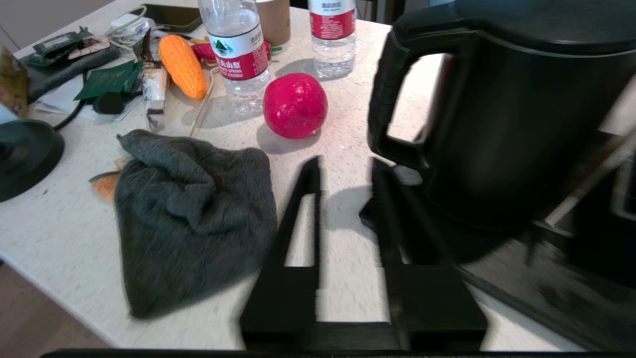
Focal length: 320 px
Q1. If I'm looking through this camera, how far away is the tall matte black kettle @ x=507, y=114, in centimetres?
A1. Estimated at 23.2 centimetres.

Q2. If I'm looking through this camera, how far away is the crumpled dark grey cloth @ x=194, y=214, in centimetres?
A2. Estimated at 32.5 centimetres.

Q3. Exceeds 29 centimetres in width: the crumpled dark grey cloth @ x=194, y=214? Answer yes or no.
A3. No

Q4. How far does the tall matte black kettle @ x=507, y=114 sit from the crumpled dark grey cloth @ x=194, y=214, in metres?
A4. Close to 0.290 metres.

